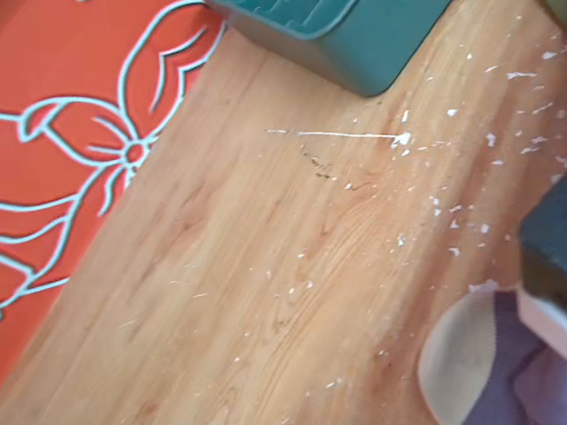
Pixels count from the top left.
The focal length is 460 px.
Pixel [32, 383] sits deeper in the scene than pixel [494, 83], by 260 millimetres.
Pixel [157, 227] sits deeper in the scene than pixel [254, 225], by 107 millimetres.
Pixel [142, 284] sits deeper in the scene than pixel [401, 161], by 170 millimetres.
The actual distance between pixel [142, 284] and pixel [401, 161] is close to 297 millimetres.
